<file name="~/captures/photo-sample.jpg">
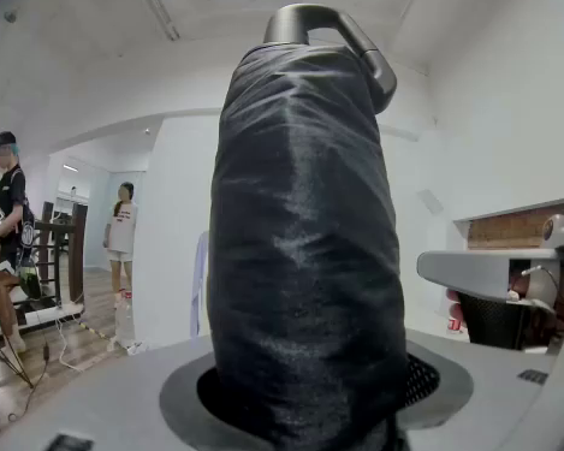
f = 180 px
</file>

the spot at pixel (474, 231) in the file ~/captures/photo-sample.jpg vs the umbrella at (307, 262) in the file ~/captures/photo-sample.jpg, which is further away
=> Comparing the umbrella at (307, 262) in the file ~/captures/photo-sample.jpg and the spot at pixel (474, 231) in the file ~/captures/photo-sample.jpg, the more distant object is the spot at pixel (474, 231) in the file ~/captures/photo-sample.jpg.
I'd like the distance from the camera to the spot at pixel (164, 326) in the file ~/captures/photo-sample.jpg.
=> From the lens, the spot at pixel (164, 326) in the file ~/captures/photo-sample.jpg is about 1.33 metres away.
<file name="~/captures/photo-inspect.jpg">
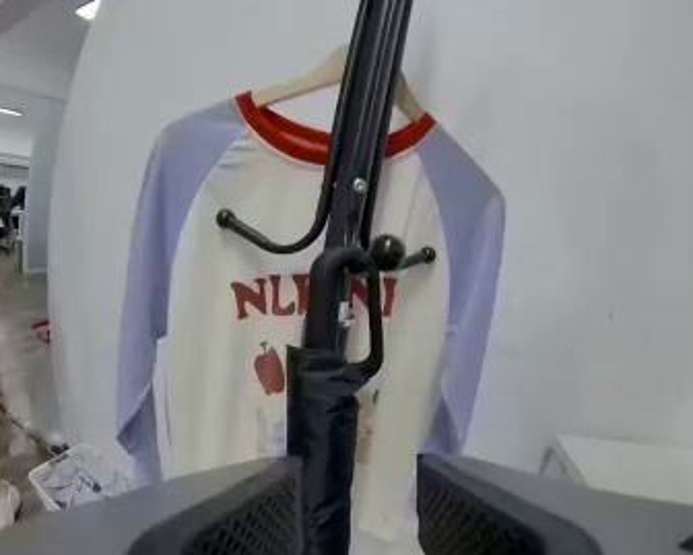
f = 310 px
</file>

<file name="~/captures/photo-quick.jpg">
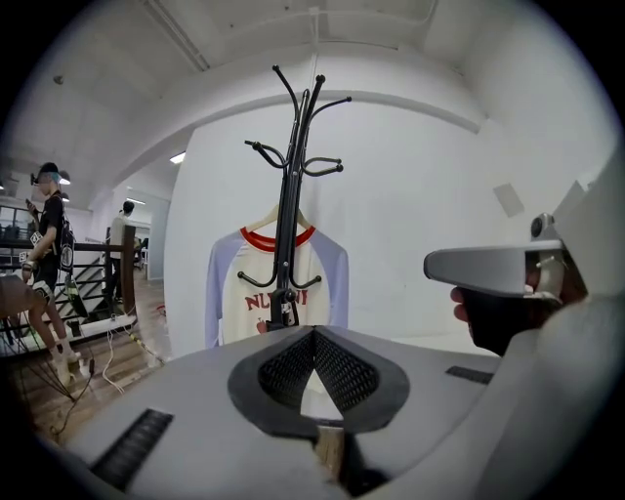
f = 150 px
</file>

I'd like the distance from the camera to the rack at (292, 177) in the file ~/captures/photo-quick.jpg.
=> The image puts the rack at (292, 177) in the file ~/captures/photo-quick.jpg at a depth of 0.38 metres.
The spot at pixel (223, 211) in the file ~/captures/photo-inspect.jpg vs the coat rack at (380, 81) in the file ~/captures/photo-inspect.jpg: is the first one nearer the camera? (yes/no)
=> no
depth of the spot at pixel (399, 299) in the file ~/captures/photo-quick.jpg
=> From the lens, the spot at pixel (399, 299) in the file ~/captures/photo-quick.jpg is about 0.62 metres away.
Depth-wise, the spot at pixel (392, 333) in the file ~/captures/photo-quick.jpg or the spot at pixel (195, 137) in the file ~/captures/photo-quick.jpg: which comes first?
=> Of the spot at pixel (392, 333) in the file ~/captures/photo-quick.jpg and the spot at pixel (195, 137) in the file ~/captures/photo-quick.jpg, nearest the camera position is the spot at pixel (392, 333) in the file ~/captures/photo-quick.jpg.
